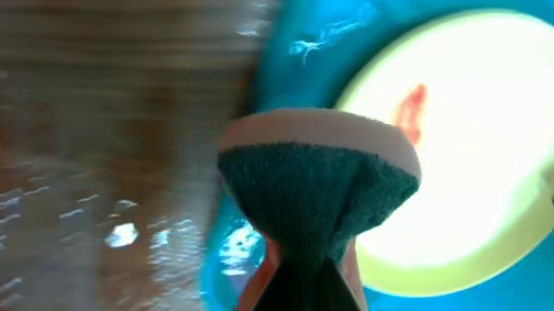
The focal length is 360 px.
**Pixel (474,251) is how far from the camera? Tell me briefly.**
That's 24.7cm.

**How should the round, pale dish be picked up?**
Grip it gently by the rim.

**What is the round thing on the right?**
It looks like a pale plate or shallow dish with a red mark on it.

**closest to cam between pixel (389,277) and pixel (30,142)? Tell me briefly.**
Pixel (30,142) sits closer.

**Which has the lower depth value, pixel (486,254) or pixel (9,217)? Tell me briefly.**
I'd say pixel (9,217).

**For this image, determine the depth of the sponge at (317,175). Tell me briefly.**
The camera is 7.8cm from the sponge at (317,175).

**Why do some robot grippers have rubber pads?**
Rubber adds friction, so objects are less likely to slip.

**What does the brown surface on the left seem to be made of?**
It seems to be made of dark wood.

